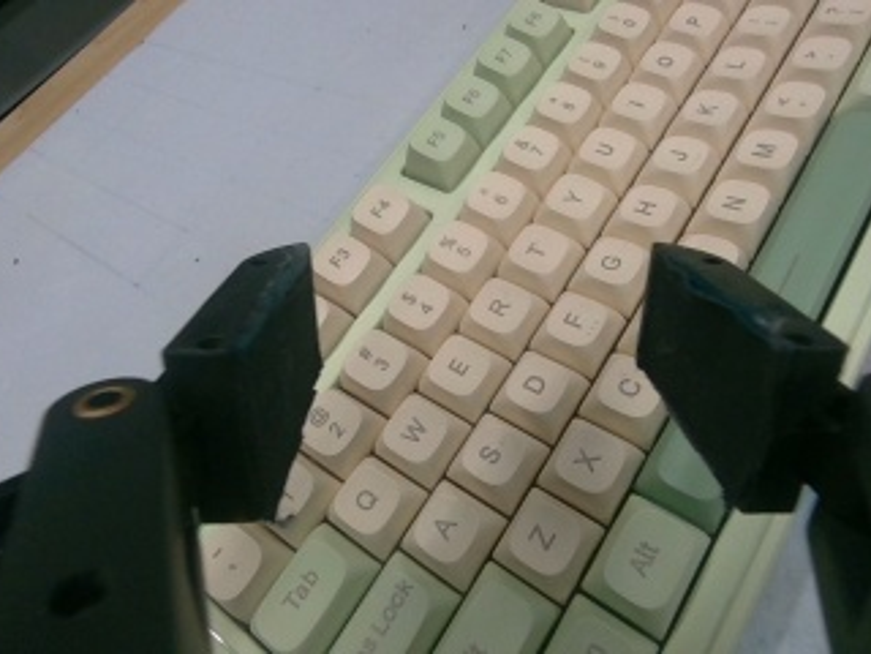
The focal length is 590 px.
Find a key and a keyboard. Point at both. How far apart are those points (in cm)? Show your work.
Key: at (319, 589), depth ≈ 12.6 cm
Keyboard: at (507, 521), depth ≈ 12.8 cm
Gap in the image plane ≈ 4.3 cm
Depth gap = 12.8 - 12.6 = 0.2 cm
Straight-line distance = sqrt(gap in the image plane^2 + depth gap^2) = sqrt(4.3^2 + 0.2^2) = 4.3 cm
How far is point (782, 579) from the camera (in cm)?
13.1
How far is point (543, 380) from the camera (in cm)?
13.8
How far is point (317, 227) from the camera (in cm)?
22.8
